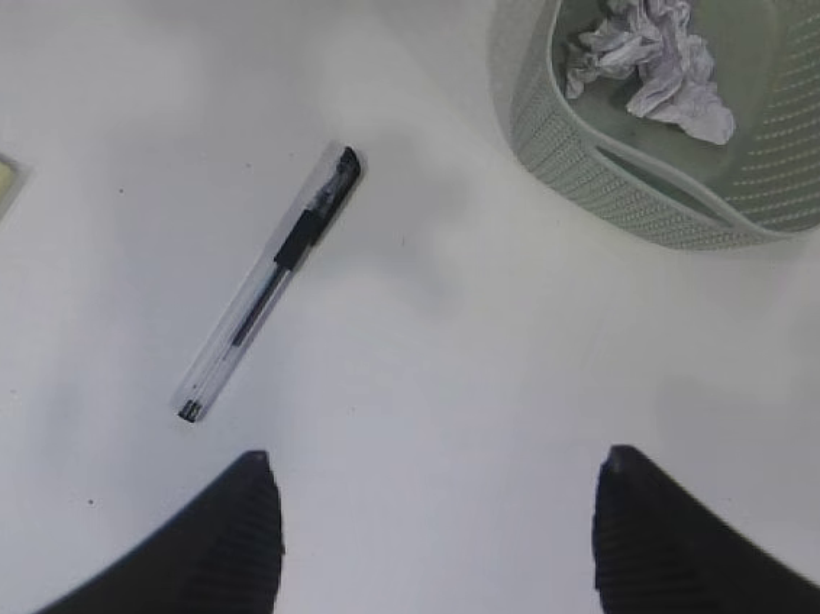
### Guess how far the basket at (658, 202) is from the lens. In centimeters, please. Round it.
31 cm

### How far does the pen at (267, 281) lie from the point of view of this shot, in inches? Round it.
13 in

